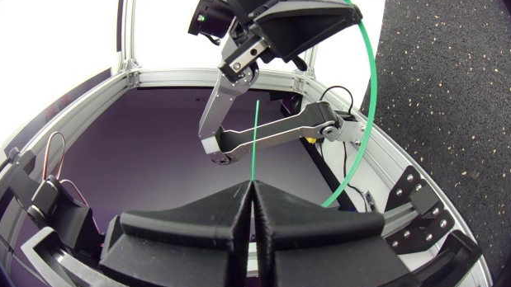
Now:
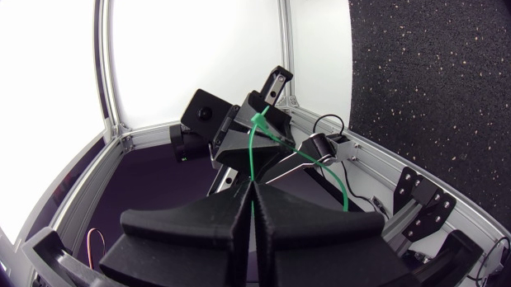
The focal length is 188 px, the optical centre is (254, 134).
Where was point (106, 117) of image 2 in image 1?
[119, 51]
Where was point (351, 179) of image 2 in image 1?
[349, 165]
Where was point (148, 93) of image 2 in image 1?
[165, 33]
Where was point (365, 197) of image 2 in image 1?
[358, 189]
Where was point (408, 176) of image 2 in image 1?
[410, 177]
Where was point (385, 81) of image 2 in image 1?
[409, 68]
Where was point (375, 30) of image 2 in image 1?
[408, 14]
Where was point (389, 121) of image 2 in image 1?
[403, 111]
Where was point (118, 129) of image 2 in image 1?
[127, 64]
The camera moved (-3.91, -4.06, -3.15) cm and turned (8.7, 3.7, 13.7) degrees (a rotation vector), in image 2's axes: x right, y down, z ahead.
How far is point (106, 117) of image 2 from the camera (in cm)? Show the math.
Match in image 1: (119, 51)
Lens distortion: too large to triangulate
Estimated depth ≈ 56.0 cm
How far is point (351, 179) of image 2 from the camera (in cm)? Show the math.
Match in image 1: (349, 165)
Lens distortion: too large to triangulate
Estimated depth ≈ 54.2 cm
